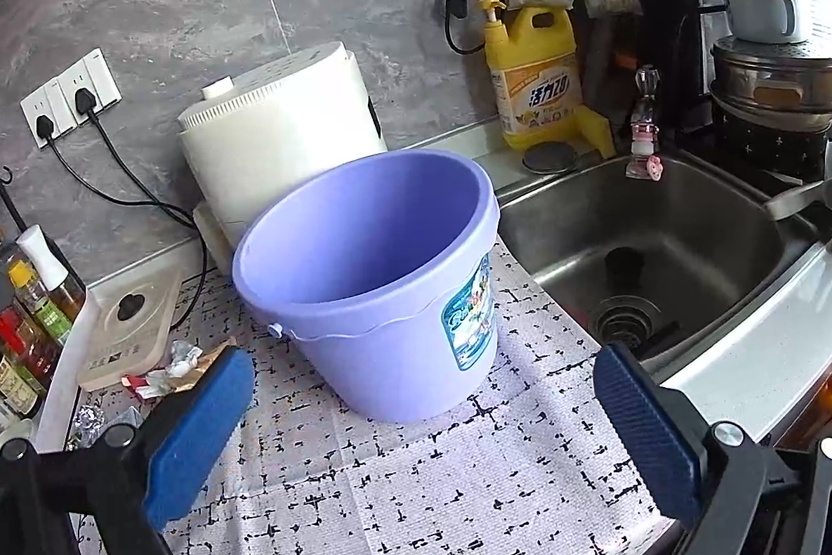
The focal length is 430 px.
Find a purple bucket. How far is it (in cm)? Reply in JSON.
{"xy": [364, 265], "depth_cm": 41.9}
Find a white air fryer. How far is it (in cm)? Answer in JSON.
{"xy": [267, 128], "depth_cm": 37.2}
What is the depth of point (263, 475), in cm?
31.6
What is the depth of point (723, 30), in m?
0.51
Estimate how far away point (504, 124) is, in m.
0.65
